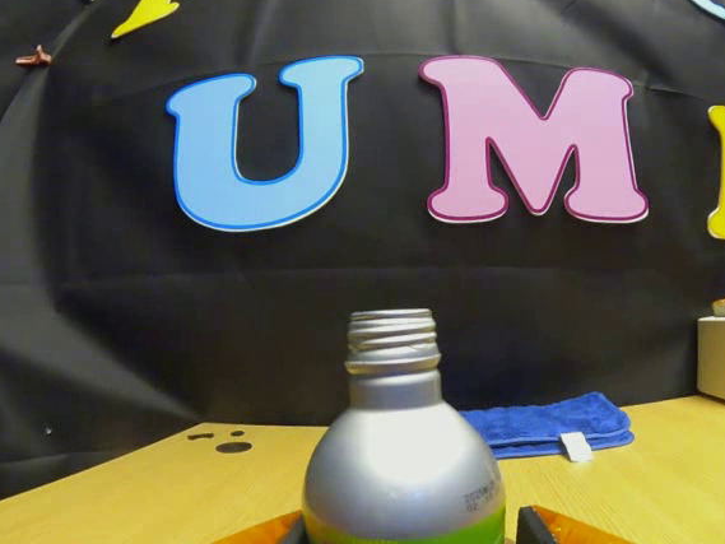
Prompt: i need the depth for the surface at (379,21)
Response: roughly 574 mm

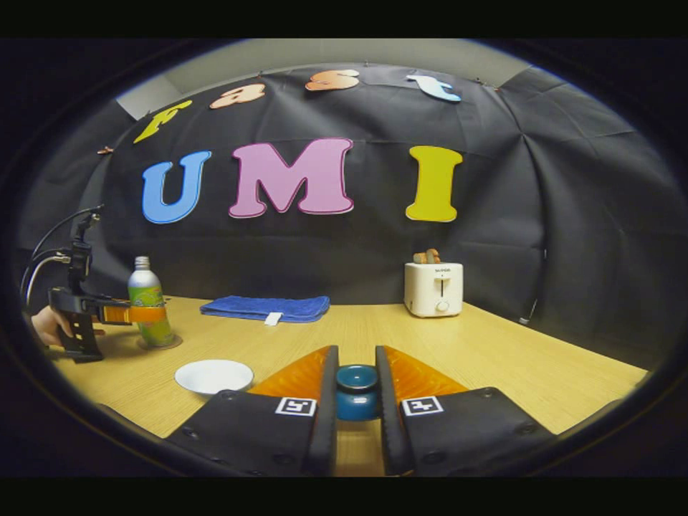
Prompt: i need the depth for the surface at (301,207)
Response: roughly 589 mm

